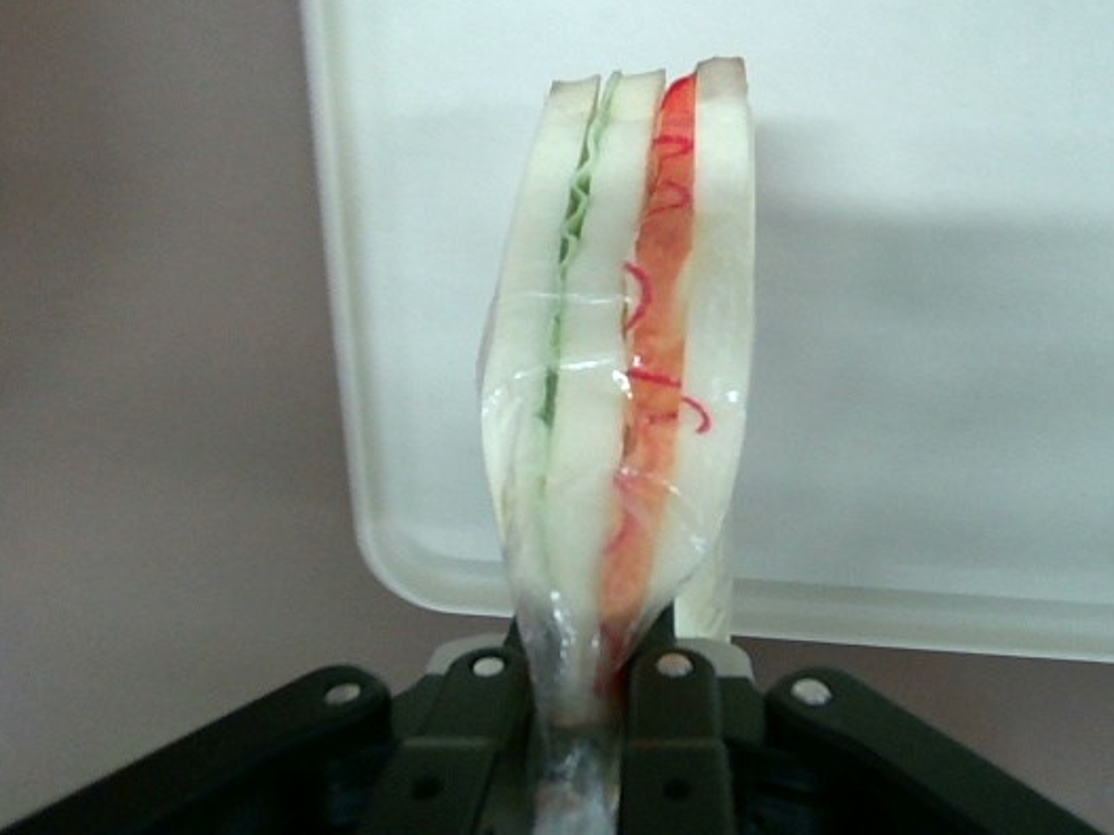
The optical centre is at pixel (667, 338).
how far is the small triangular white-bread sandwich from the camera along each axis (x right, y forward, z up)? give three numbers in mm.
(-8, 140, 2)
